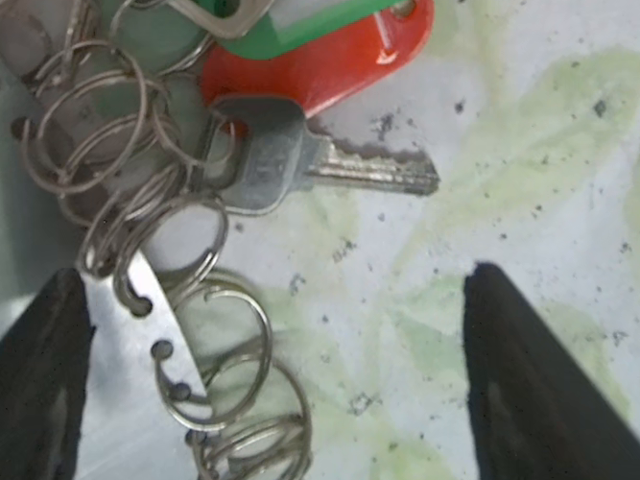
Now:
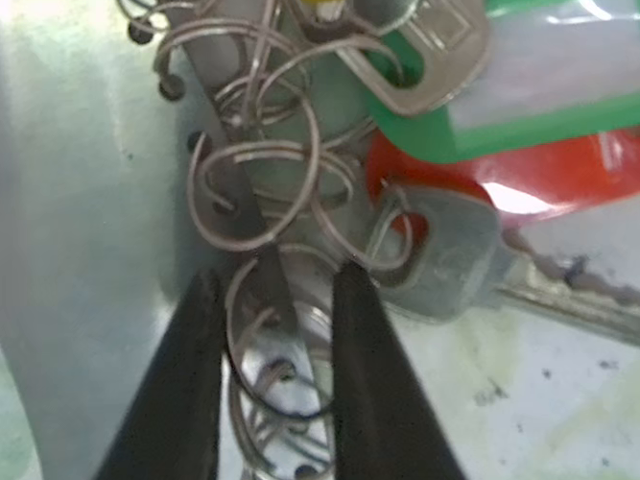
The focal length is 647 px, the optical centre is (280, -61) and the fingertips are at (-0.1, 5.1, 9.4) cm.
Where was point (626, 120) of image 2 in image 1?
out of view
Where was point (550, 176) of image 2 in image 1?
[345, 61]
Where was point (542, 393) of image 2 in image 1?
[381, 234]
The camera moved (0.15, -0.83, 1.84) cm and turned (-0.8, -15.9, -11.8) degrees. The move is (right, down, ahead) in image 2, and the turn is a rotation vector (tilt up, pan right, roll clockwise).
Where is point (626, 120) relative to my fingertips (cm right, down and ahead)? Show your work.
Same point in image 1: out of view, so can't triangulate
Depth: about 9.5 cm
Right of the camera: about 5.1 cm
Down from the camera: about 2.5 cm
Offset = (right, down, depth) - fingertips = (5.1, 2.5, 9.5) - (-0.1, 5.1, 9.4) = (5.2, -2.6, 0.1) cm
Would the fingertips close on that exact spot? no
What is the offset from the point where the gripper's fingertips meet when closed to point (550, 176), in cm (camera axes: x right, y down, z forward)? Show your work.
Same point in image 1: (345, 61)
Lens distortion: small
With the camera's turn undone = (345, 61) rotated by (0.8, 15.9, 11.8) degrees = (507, 90)
Disparity in y = 90 - 176 = -86 px
Pixels from centre = 90 - (-61) = 151 px
Depth = (focal length * move down - pixels from centre * move ahead) / disparity = (647 * (-0.83) - 151 * 1.84) / (-86) = (-537.01 - 277.84) / (-86) = -814.85 / (-86) = 9.5 cm
Right of the camera: about 4.0 cm
Down from the camera: about 3.3 cm
Offset = (right, down, depth) - fingertips = (4.0, 3.3, 9.5) - (-0.1, 5.1, 9.4) = (4.1, -1.8, 0.1) cm
Would the fingertips close on that exact spot? maybe
